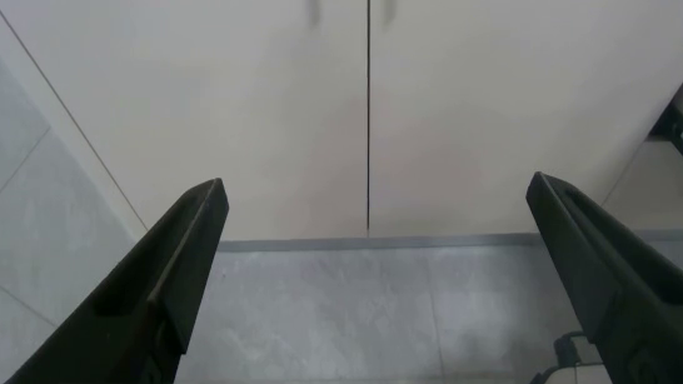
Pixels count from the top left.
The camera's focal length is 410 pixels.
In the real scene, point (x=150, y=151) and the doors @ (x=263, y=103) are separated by 21 cm, point to point.
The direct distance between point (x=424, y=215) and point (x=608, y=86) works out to 36 cm.
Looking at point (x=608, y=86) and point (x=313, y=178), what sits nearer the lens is point (x=608, y=86).
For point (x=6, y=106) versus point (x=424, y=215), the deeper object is point (x=424, y=215).
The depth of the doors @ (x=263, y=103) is 58 cm.
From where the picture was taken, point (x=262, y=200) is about 73 cm away.
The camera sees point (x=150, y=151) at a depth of 64 cm.
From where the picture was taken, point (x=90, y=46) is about 51 cm away.
